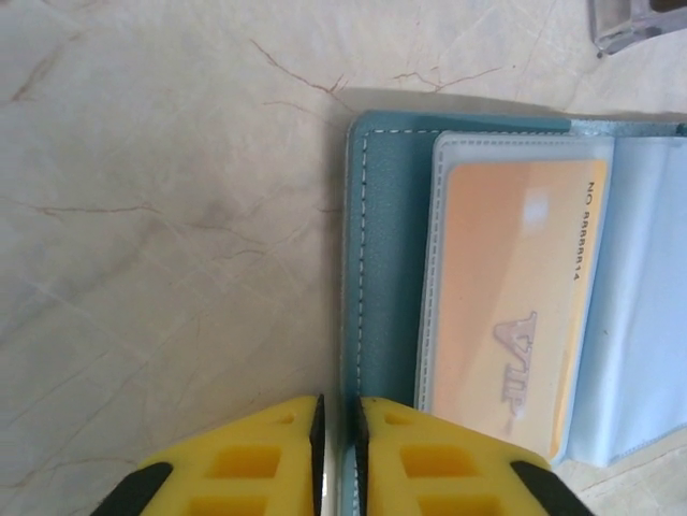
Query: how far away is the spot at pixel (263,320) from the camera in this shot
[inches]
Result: 3.3 in
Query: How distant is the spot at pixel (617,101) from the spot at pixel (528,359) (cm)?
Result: 7.1 cm
